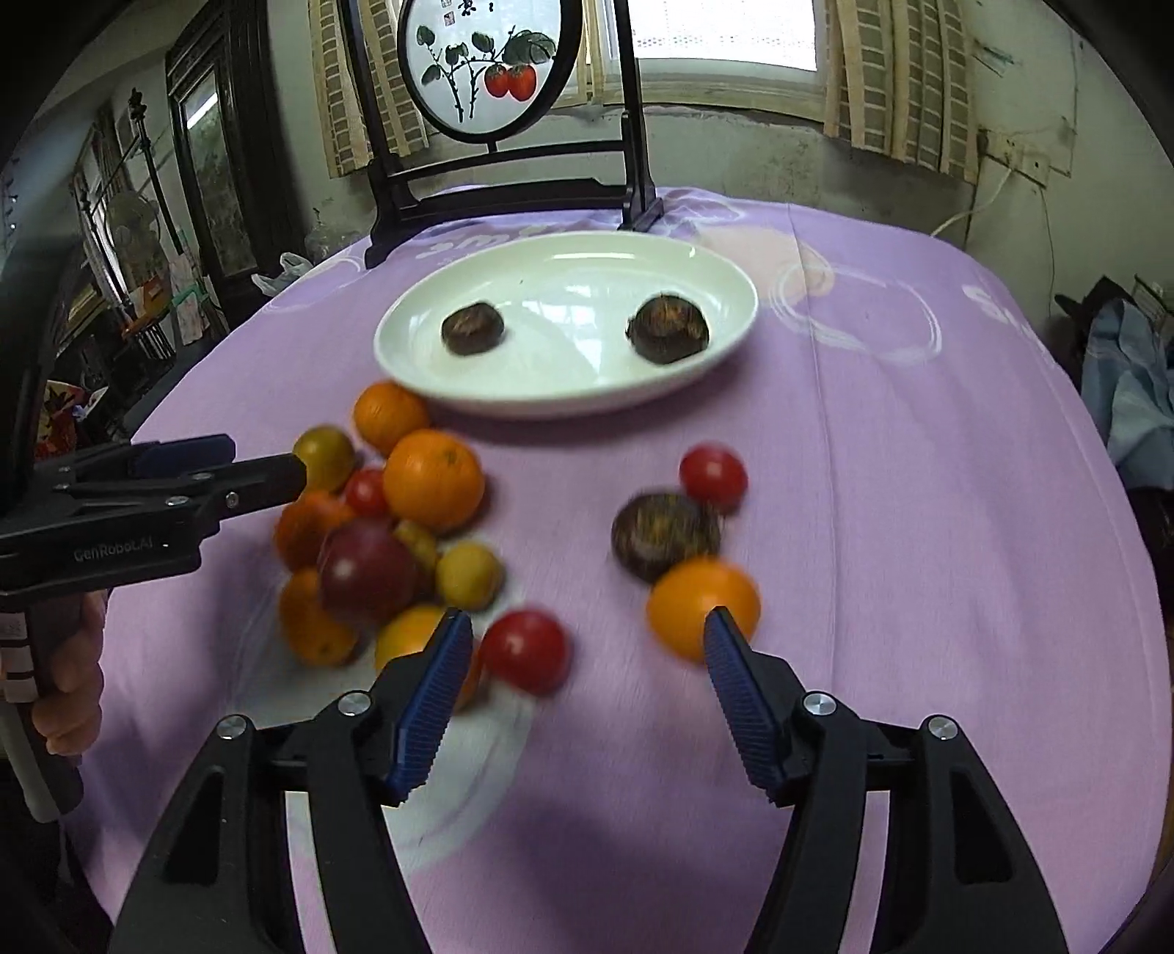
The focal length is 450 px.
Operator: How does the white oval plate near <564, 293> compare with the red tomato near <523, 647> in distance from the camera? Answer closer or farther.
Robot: farther
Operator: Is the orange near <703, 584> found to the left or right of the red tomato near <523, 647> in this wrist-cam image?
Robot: right
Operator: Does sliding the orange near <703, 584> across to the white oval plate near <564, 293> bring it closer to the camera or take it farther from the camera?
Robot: farther
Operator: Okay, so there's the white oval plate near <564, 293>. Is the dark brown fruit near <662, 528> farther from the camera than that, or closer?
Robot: closer
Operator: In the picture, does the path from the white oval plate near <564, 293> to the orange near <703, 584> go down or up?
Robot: down
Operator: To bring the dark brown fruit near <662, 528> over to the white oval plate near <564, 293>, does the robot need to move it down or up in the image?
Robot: up
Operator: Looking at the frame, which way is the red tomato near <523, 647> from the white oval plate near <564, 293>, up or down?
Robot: down
